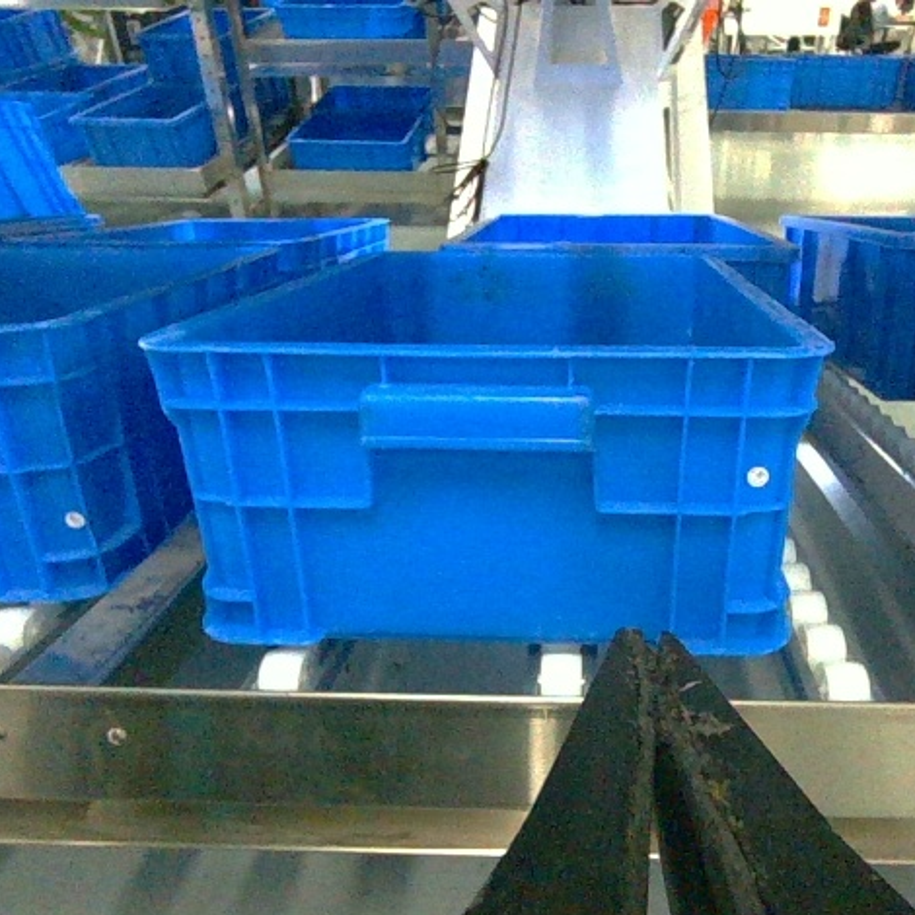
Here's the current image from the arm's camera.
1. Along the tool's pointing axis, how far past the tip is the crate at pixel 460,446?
approx. 23.2 centimetres
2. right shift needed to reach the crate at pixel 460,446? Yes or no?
no
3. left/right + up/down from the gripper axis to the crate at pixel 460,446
6.0 centimetres left; 8.9 centimetres down
